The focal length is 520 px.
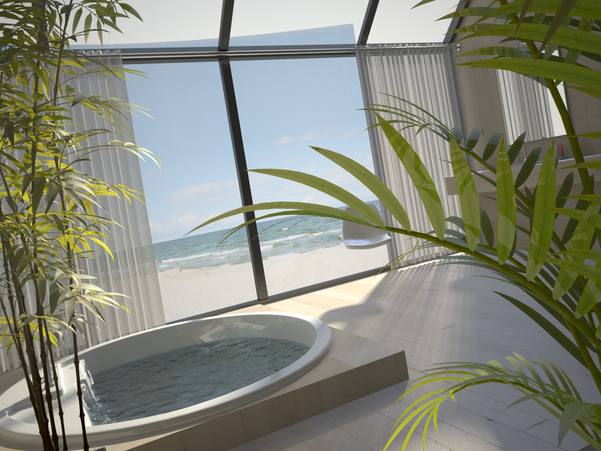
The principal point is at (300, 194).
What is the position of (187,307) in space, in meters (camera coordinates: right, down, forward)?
(-3.09, 3.09, 14.19)

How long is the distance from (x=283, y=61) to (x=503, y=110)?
36.0ft

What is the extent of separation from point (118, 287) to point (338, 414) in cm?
223

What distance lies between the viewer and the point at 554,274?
84 cm

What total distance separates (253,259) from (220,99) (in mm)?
11091

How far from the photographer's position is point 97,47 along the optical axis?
13.7m

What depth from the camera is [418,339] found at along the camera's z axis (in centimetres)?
274

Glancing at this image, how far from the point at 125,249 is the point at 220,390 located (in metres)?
1.66

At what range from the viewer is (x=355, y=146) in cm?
1542

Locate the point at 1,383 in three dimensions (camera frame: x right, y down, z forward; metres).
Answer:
(-1.58, 1.00, 2.74)

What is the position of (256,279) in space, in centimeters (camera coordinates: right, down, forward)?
(-37, 71, 429)

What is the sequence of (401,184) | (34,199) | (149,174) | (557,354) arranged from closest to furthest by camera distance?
(34,199), (557,354), (401,184), (149,174)

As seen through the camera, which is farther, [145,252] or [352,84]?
[352,84]

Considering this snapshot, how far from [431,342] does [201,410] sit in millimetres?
1296

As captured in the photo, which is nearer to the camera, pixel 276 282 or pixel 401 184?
pixel 401 184

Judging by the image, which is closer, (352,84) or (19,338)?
(19,338)

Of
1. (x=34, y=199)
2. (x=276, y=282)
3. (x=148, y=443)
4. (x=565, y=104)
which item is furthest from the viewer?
(x=276, y=282)

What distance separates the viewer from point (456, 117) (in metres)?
5.24

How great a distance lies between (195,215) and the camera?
1438 centimetres

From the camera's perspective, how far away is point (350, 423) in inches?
75.2

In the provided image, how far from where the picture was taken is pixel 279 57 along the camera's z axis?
4538 mm

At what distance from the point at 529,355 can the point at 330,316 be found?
148 cm

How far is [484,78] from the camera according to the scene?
16.6 ft
